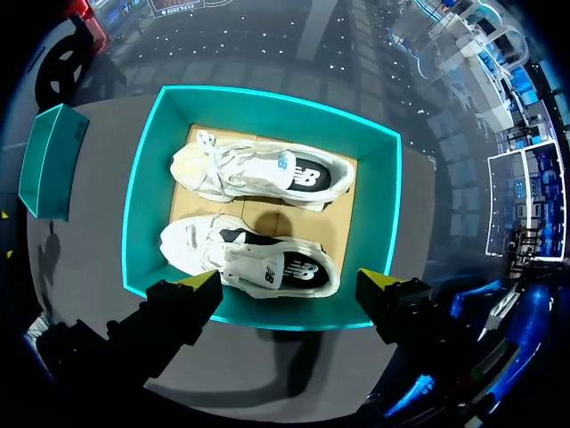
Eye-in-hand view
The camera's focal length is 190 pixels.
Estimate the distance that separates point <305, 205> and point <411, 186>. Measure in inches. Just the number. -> 11.8
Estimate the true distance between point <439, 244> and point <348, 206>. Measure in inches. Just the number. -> 14.1
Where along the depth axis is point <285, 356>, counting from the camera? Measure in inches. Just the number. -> 13.2
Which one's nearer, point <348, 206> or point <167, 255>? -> point <167, 255>
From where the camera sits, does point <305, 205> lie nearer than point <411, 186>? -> Yes
